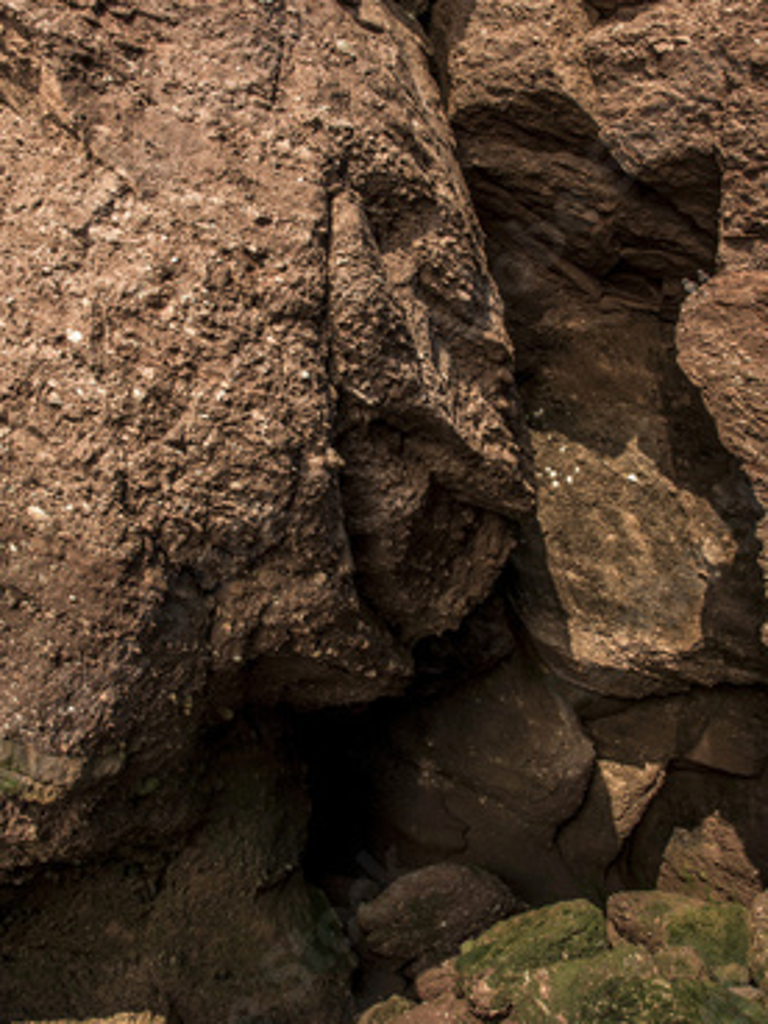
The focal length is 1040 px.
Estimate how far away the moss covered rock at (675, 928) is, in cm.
278.1
